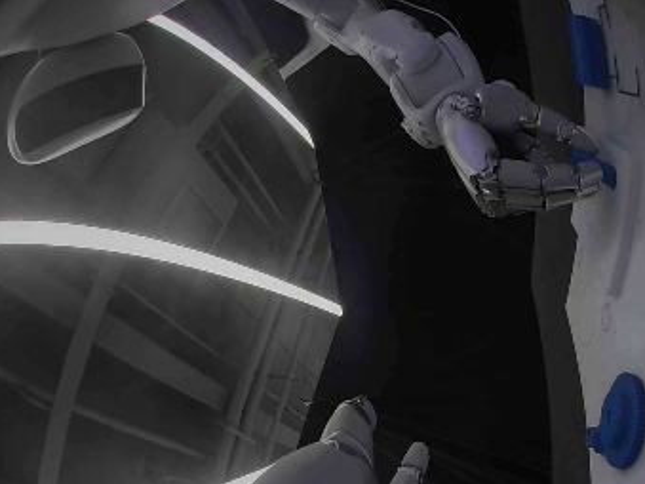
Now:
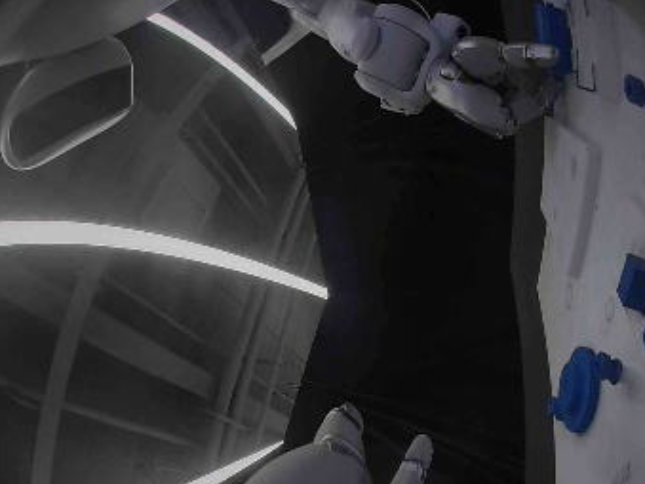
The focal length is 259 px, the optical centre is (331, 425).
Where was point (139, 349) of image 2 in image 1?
[152, 357]
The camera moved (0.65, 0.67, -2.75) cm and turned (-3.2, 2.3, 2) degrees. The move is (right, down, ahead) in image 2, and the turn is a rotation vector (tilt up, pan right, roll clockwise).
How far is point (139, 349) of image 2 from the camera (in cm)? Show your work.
In image 1: (152, 357)
Lens distortion: too large to triangulate
Depth by eye ≈ 187.3 cm
